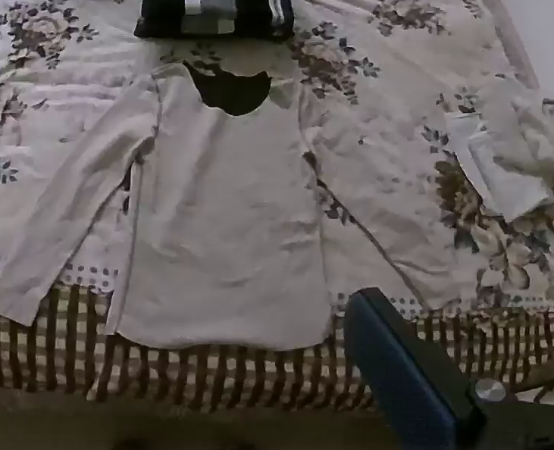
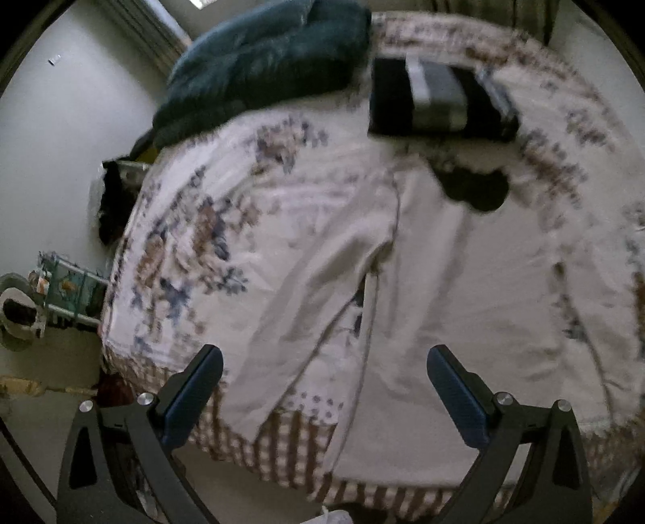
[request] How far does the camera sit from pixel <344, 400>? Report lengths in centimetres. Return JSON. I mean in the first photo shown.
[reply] {"answer_cm": 70.5}
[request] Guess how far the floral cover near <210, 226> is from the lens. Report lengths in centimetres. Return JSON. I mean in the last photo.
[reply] {"answer_cm": 53.8}
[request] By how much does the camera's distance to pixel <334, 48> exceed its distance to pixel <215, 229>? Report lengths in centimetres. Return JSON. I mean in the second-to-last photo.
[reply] {"answer_cm": 19.5}
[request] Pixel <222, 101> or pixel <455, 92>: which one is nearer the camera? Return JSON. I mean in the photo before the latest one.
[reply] {"answer": "pixel <222, 101>"}
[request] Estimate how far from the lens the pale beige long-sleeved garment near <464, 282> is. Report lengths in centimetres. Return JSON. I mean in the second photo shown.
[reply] {"answer_cm": 34.0}
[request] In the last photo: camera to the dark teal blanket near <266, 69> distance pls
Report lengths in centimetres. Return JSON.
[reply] {"answer_cm": 53.8}
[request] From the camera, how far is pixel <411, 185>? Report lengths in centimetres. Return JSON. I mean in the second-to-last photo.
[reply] {"answer_cm": 84.4}
